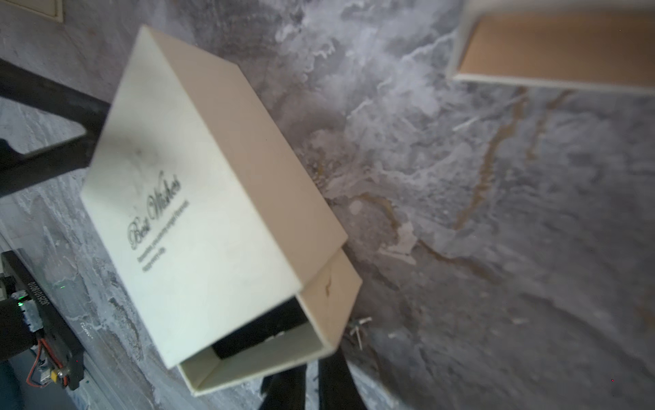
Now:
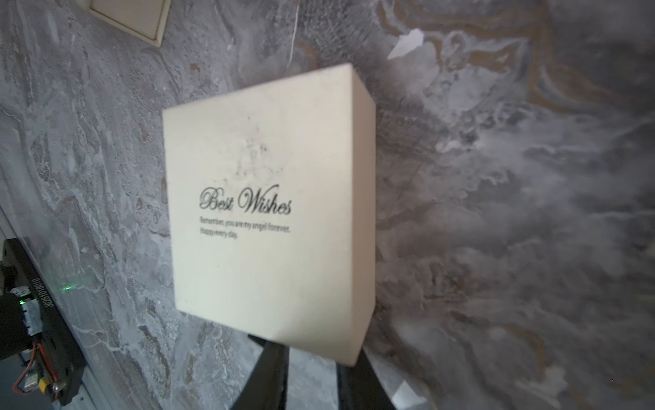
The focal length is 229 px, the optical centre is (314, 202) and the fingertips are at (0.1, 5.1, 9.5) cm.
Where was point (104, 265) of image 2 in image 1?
[74, 252]
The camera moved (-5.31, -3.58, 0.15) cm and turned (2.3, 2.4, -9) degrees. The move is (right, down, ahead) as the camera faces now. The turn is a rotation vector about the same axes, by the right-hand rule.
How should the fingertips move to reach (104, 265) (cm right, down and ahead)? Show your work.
In image 1: (74, 252)
Lens distortion: small
Corrected for the turn = (74, 252) rotated by (-2.3, -2.4, 9) degrees = (45, 223)
Parallax in x = 45 - 104 = -59 px
Pixels from centre = 45 - 314 = -269 px
Depth = (focal length * move right - pixels from centre * move ahead) / parallax = (229 * (-5.31) - (-269) * 0.15) / (-59) = (-1215.99 - (-40.35)) / (-59) = -1175.64 / (-59) = 19.9 cm
Right of the camera ~ -18.2 cm
Down from the camera ~ 5.2 cm
From the fingertips = (right, down, depth) - fingertips = (-18.2, 5.2, 19.9) - (0.1, 5.1, 9.5) = (-18.3, 0.1, 10.4) cm
Between the fingers? no
